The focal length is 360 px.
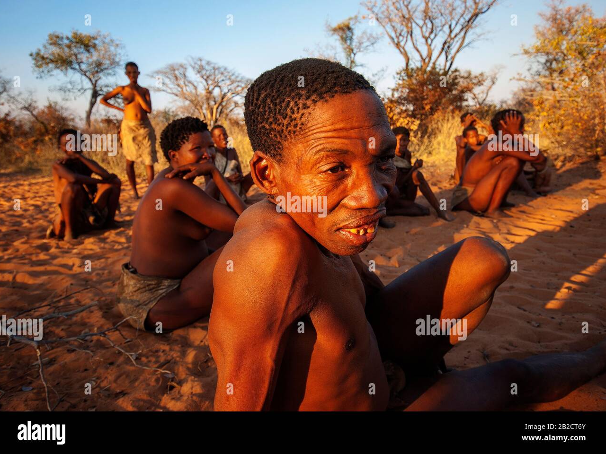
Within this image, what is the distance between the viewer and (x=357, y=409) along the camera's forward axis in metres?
1.32

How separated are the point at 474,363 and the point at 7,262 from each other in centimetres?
487

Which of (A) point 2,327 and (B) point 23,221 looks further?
(B) point 23,221

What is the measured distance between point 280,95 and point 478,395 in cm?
146

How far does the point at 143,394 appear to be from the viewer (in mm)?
2049

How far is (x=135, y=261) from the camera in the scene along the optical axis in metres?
2.80

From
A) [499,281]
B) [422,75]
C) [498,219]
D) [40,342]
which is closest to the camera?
[499,281]

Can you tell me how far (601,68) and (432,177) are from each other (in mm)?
3614

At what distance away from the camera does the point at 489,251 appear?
154 centimetres

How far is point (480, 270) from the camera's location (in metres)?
1.51

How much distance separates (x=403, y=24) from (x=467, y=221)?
14.8 meters

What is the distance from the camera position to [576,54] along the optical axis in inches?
287

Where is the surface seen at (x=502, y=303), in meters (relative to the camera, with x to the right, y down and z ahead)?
(1.54, 0.59, 2.79)

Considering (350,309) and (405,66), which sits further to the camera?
(405,66)

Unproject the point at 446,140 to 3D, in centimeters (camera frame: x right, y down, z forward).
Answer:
(435, -263, 1092)

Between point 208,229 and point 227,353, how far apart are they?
2075 mm

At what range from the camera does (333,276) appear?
1.25 meters

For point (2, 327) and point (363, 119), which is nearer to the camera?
point (363, 119)

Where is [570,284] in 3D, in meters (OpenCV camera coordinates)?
(2.26, 0.49, 3.05)

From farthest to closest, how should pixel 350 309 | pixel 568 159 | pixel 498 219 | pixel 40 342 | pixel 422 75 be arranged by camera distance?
1. pixel 422 75
2. pixel 568 159
3. pixel 498 219
4. pixel 40 342
5. pixel 350 309

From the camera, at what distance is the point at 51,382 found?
2170 mm

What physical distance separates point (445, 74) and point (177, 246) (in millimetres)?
14096

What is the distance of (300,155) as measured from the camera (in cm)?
112
